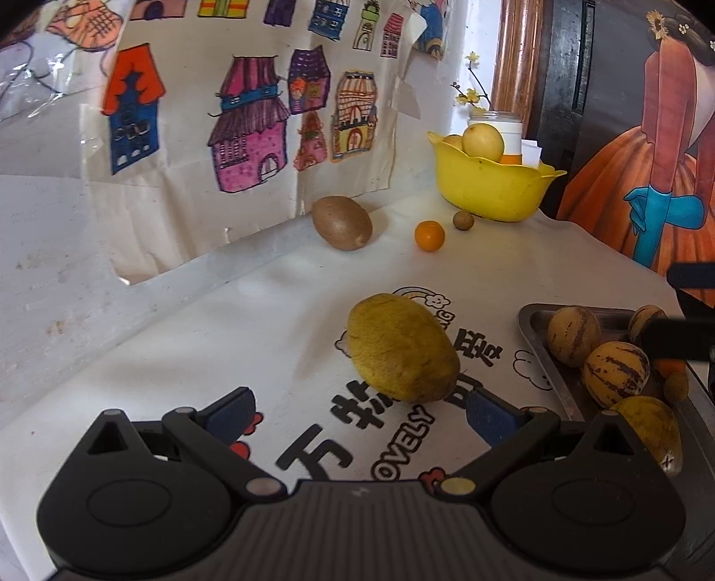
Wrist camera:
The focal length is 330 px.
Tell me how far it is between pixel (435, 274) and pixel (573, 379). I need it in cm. 16.4 centimetres.
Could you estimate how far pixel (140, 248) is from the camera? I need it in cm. 17.5 centimetres.
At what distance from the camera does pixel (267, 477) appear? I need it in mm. 62 millimetres.
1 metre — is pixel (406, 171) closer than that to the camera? Yes.
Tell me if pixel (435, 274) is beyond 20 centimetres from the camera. Yes.
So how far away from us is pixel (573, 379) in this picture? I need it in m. 0.213 metres.
